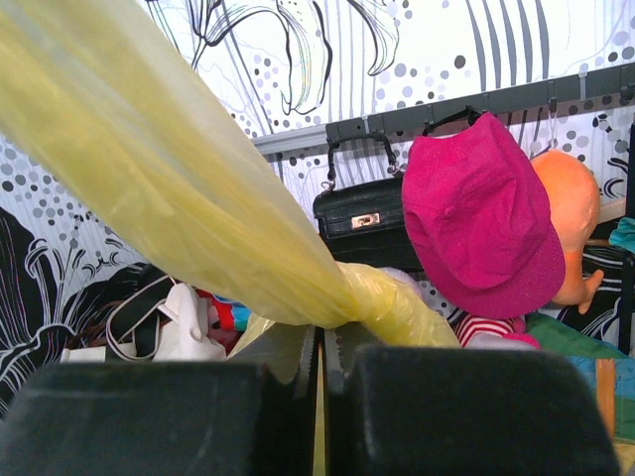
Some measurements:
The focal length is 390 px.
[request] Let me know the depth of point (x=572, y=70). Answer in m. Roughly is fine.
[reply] 0.47 m
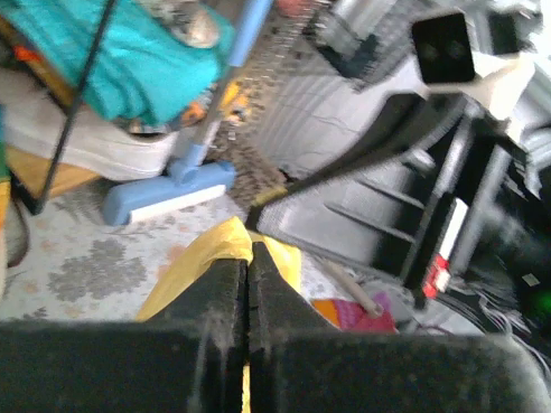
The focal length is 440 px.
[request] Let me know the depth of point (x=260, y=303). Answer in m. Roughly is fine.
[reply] 0.09 m
